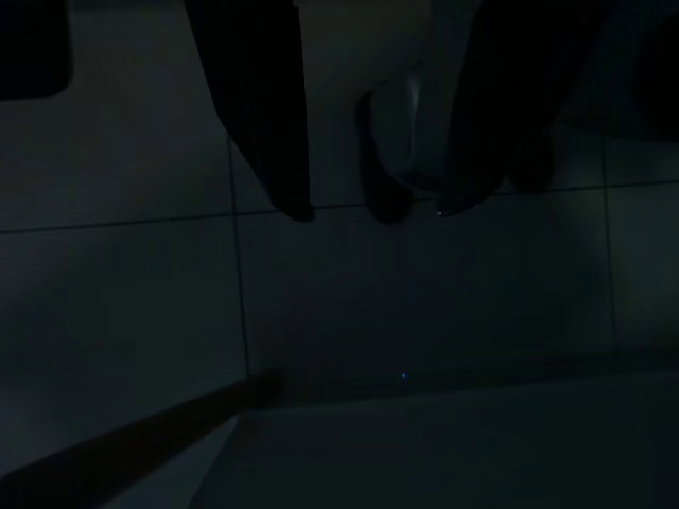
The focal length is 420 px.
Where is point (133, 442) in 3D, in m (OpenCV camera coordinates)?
(-0.161, 0.141, 0.321)

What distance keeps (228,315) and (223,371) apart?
0.084 meters

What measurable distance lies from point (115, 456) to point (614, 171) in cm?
74.2

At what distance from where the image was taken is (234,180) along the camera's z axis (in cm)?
60.7

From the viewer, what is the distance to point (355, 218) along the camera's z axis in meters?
0.635

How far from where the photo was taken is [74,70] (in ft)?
2.002

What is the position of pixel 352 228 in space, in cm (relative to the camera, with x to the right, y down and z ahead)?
(1.8, -5.0, 63.6)

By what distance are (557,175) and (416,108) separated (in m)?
0.497

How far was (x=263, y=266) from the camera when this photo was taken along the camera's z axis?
2.048ft

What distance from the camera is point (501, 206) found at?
25.31 inches

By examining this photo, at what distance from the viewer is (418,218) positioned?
0.639 m

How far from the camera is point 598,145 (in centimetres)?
64.6

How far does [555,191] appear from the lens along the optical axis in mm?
646

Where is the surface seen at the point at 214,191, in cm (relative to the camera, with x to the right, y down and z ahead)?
(-18.3, -10.2, 61.0)

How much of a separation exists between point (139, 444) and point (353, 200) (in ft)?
1.401

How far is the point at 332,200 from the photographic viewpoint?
63.1 cm

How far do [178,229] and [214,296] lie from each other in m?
0.112

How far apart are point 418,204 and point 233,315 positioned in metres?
0.323

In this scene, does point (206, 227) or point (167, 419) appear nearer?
point (167, 419)

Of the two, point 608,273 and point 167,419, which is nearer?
point 167,419
